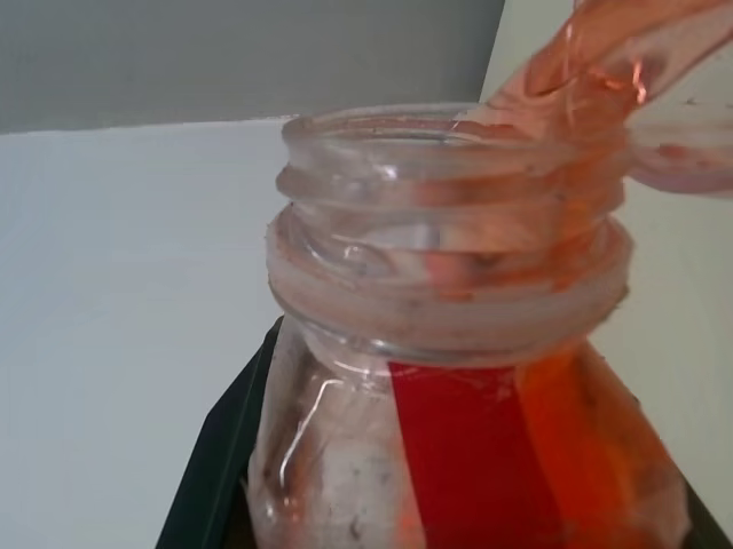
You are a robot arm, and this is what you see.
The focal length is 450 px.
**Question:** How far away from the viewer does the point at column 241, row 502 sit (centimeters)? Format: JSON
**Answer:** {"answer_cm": 6.2}

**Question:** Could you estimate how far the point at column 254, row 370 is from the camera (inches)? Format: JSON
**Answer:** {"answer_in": 3.0}

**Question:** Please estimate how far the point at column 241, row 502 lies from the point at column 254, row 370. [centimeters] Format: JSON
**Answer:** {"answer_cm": 2.2}

